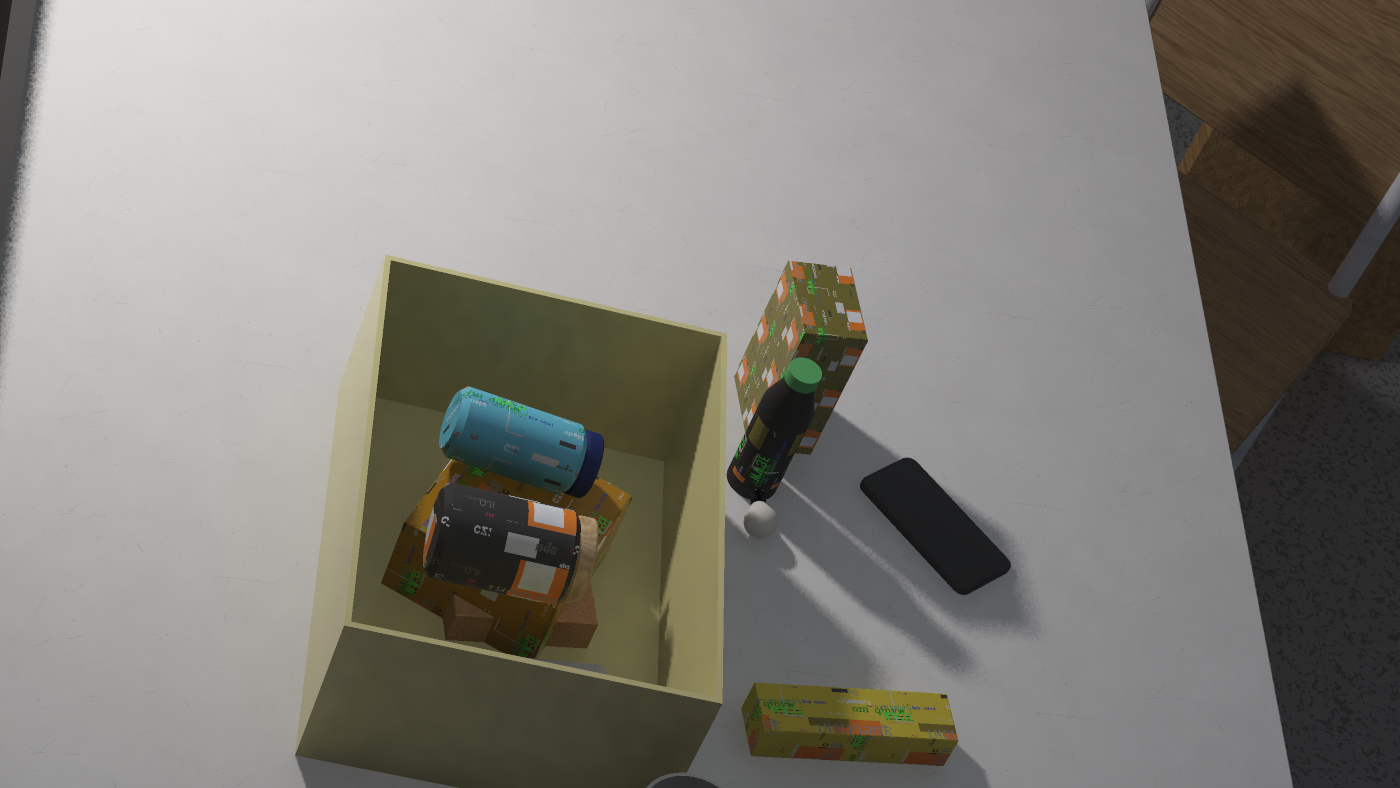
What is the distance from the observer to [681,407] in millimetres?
2967

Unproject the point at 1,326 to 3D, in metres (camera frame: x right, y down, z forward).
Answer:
(-0.593, -0.057, 2.890)

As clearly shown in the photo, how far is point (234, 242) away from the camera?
3039mm

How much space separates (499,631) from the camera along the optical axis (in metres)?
2.802

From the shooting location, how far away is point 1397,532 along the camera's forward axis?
4.587m

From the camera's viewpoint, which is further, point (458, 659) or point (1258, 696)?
point (1258, 696)

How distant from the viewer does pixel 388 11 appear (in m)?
3.309

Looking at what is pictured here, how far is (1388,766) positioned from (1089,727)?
56.58 inches

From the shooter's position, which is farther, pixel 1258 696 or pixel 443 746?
pixel 1258 696

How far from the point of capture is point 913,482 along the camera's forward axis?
3.089 metres

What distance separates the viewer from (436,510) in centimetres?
272.7

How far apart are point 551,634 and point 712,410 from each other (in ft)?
0.767

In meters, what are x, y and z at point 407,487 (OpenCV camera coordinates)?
(-0.250, 0.080, 2.906)

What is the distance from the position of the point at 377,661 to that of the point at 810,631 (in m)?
0.483

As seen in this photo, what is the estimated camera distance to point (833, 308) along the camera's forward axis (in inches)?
117.62

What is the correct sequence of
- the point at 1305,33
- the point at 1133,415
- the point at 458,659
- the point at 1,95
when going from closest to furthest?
the point at 458,659 < the point at 1,95 < the point at 1133,415 < the point at 1305,33

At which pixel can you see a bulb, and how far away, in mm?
(760,516), 2975 mm

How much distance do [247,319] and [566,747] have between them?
54.5cm
